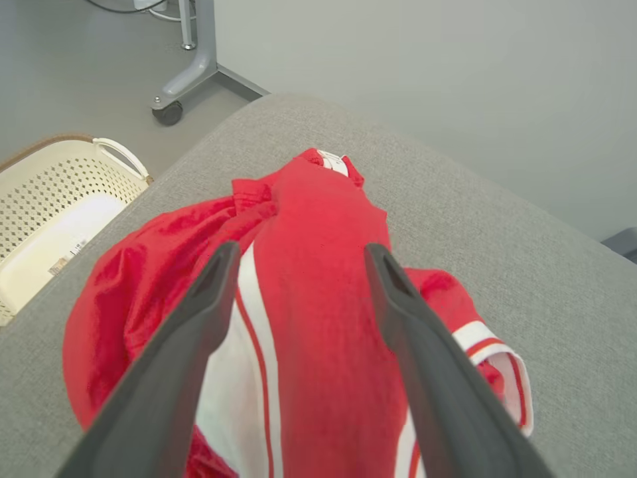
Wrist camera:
<question>Can you tell how far the spot at x=257, y=294 is from the camera? Reply in plain English.</question>
<answer>Along the camera's viewing axis, the spot at x=257, y=294 is 0.147 m out.</answer>
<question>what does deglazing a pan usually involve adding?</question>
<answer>a liquid, like wine or stock</answer>
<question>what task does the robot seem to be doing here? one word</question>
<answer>folding</answer>
<question>Is the garment at pixel x=320, y=318 or is the spot at x=113, y=159 the farther one from the camera? Reply in plain English.</question>
<answer>Of the garment at pixel x=320, y=318 and the spot at x=113, y=159, the camera is farther from the spot at x=113, y=159.</answer>
<question>checking depth order, the wheeled grey frame leg at pixel x=181, y=87 or the cream perforated basket at pixel x=9, y=226 nearer the camera? Reply in plain English.</question>
<answer>Comparing the wheeled grey frame leg at pixel x=181, y=87 with the cream perforated basket at pixel x=9, y=226, the nearer to the camera is the cream perforated basket.</answer>
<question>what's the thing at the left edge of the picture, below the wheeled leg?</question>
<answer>cream perforated basket</answer>
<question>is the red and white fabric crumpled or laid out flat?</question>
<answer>crumpled</answer>
<question>Which one is deeper in the image, the spot at x=224, y=317 or the spot at x=14, y=339? Reply in plain English.</question>
<answer>Of the spot at x=14, y=339 and the spot at x=224, y=317, the more remote from the camera is the spot at x=14, y=339.</answer>
